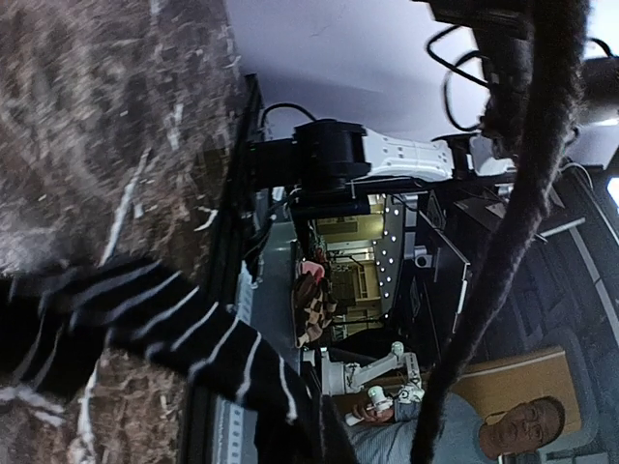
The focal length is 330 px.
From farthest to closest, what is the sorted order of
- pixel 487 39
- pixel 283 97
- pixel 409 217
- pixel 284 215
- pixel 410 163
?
pixel 409 217 → pixel 284 215 → pixel 283 97 → pixel 410 163 → pixel 487 39

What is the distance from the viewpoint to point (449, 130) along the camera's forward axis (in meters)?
0.653

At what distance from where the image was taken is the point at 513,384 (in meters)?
2.048

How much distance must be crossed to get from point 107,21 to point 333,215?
0.686 meters

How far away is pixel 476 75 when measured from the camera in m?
0.537

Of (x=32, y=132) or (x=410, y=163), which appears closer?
(x=32, y=132)

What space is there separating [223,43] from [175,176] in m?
0.241

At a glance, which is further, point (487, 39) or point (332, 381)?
point (332, 381)

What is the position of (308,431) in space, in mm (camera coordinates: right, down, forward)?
(2, 48, 71)

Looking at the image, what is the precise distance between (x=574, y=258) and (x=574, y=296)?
1.176 feet

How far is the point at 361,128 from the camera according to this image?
396 millimetres

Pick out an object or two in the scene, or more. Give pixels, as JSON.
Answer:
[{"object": "dark strip", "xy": [164, 323]}]

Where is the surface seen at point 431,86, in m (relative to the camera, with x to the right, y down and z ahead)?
(0.255, -0.286, 0.570)

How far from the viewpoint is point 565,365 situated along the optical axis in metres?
2.016

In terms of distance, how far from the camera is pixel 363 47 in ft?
1.672

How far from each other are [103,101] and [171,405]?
0.639ft

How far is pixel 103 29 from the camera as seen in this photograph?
0.474 ft

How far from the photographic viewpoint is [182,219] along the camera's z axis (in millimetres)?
247
